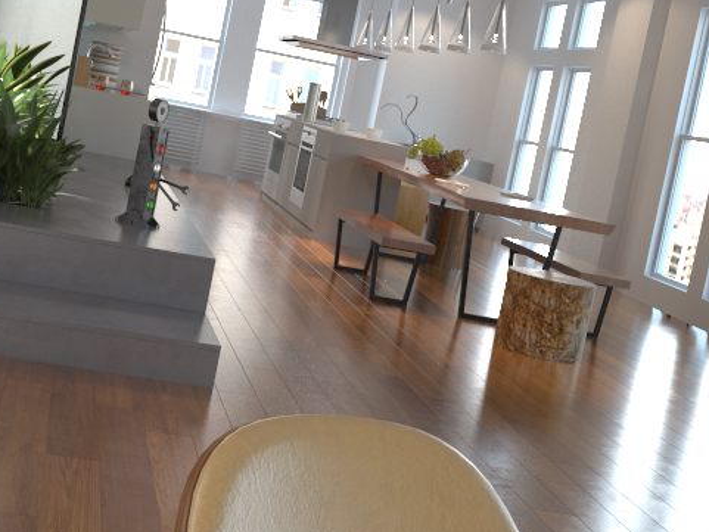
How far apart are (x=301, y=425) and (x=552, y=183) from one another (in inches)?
452

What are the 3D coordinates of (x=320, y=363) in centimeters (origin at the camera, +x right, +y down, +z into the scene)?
(-14, 40, 545)

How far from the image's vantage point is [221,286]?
6.89 metres

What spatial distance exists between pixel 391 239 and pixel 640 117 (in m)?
4.21

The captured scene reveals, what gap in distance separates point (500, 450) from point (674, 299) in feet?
18.0

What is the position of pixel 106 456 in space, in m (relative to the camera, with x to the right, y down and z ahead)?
(-0.68, 0.52, 3.63)

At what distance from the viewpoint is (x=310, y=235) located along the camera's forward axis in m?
10.1

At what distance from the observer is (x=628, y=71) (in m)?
10.9

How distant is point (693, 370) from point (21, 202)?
12.4ft

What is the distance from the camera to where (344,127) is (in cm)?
1028

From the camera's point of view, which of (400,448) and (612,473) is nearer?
(400,448)

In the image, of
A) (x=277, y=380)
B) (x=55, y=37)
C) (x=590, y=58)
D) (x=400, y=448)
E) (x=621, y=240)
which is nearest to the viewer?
(x=400, y=448)

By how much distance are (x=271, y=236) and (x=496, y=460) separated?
17.5 ft

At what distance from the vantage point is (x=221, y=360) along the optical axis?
5121 mm

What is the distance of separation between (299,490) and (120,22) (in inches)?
321

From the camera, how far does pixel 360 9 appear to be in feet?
47.6

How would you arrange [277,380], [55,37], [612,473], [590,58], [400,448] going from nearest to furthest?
[400,448] < [612,473] < [277,380] < [55,37] < [590,58]

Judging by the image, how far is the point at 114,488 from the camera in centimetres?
337

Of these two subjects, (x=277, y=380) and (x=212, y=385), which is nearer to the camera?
(x=212, y=385)

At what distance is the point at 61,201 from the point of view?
603cm

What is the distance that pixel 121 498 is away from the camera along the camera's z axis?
10.8 feet

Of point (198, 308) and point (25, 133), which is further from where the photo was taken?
point (25, 133)

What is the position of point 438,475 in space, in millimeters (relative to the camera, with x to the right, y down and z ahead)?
(95, 236, 1501)
